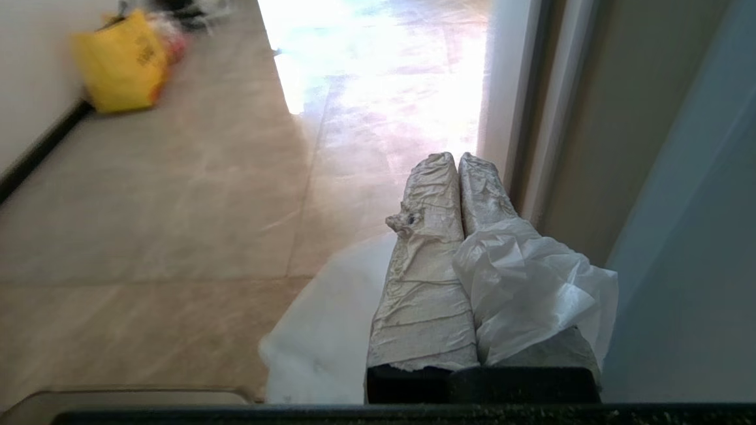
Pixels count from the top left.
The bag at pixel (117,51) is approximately 26 centimetres in width.
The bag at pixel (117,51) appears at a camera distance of 123 centimetres.
